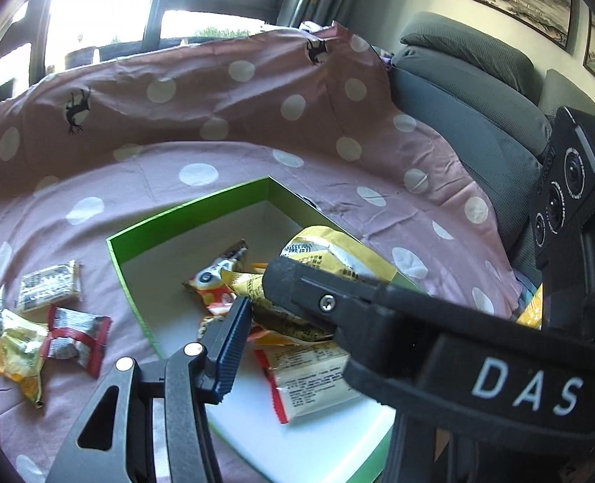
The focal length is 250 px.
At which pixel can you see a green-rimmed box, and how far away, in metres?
[184, 216], 0.230 metres

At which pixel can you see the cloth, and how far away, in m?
(224, 140), 0.493 m

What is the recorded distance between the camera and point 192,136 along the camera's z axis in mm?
456

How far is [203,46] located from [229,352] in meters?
0.676

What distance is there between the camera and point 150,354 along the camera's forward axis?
6.99 inches

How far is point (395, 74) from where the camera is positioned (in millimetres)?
654

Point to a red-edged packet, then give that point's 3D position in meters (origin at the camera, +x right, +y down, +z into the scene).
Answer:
[304, 375], at (0.005, 0.115, 0.187)

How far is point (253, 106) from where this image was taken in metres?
0.491

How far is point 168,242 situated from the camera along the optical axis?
23.1 cm

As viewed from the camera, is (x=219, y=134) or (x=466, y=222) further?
(x=466, y=222)

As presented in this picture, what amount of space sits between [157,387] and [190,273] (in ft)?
0.649

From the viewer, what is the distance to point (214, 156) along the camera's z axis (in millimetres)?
427

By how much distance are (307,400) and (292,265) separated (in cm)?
14.8

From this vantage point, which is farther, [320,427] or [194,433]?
[320,427]

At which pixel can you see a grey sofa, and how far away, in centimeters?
(463, 112), 54.1 centimeters

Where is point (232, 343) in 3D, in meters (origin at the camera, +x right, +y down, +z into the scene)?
(-0.025, 0.038, 0.084)

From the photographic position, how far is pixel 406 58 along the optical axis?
677 millimetres

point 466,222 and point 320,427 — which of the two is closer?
point 320,427

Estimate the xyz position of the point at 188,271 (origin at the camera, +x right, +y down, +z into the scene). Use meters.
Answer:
(-0.119, 0.032, 0.249)

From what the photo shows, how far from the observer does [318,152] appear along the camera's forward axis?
0.572 meters

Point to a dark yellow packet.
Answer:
(292, 324)

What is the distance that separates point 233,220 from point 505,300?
1.780 ft
